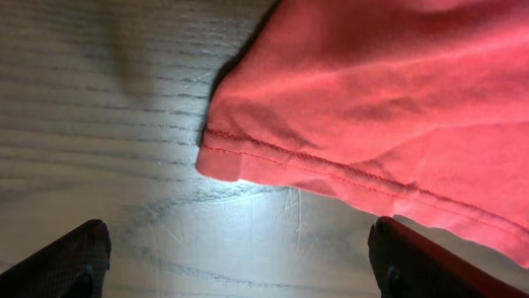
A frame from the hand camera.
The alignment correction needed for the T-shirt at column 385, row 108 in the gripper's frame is 6.1 centimeters right and 1.6 centimeters up.
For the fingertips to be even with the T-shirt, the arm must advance 5.3 centimeters.
